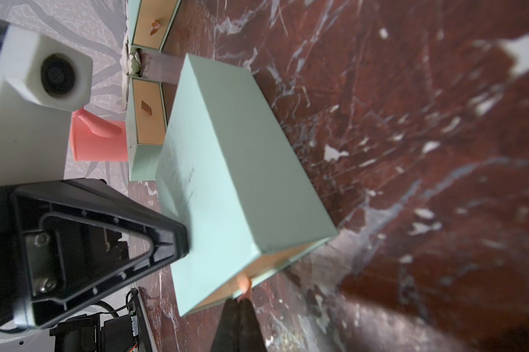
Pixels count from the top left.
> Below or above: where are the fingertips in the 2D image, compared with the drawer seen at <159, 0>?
Below.
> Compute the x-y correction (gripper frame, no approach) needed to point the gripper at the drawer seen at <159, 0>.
Left 7.6 cm, up 13.2 cm.
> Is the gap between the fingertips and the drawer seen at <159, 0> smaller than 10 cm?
No.
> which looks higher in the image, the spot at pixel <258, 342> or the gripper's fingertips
The gripper's fingertips.
